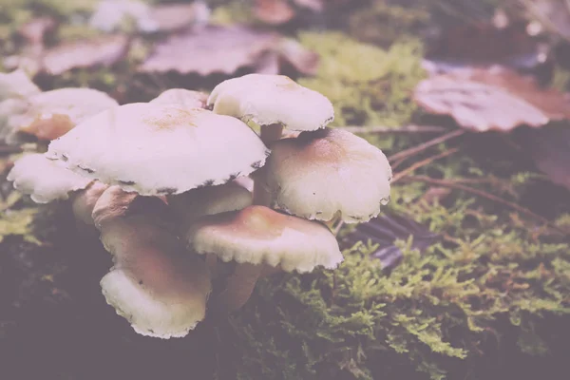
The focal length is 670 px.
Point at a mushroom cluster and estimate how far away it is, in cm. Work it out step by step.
Location: (208, 194)
Edges: (17, 188), (390, 171)
Size in pixels = √((390 - 17)² + (188 - 171)²) = 373 px
Physical size ≈ 9.4 cm
Depth = focal length · physical size / size in pixels = 670 · 9.4 / 373 = 16.9 cm
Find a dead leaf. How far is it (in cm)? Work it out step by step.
Location: (228, 52)
Edges: (150, 54), (312, 52)
Size in pixels = √((312 - 150)² + (54 - 52)²) = 162 px
Physical size ≈ 6.8 cm
Depth = focal length · physical size / size in pixels = 670 · 6.8 / 162 = 28.1 cm
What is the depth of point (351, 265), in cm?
20.3
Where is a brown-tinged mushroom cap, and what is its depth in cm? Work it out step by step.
Location: (161, 148)
Edges: (48, 148), (267, 150)
Size in pixels = √((267 - 48)² + (150 - 148)²) = 219 px
Physical size ≈ 5.2 cm
Depth = focal length · physical size / size in pixels = 670 · 5.2 / 219 = 15.9 cm
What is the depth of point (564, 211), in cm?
23.9
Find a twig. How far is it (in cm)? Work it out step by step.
Location: (482, 195)
Edges: (402, 178), (565, 231)
Size in pixels = √((565 - 402)² + (231 - 178)²) = 171 px
Physical size ≈ 6.0 cm
Depth = focal length · physical size / size in pixels = 670 · 6.0 / 171 = 23.5 cm
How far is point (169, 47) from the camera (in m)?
0.284
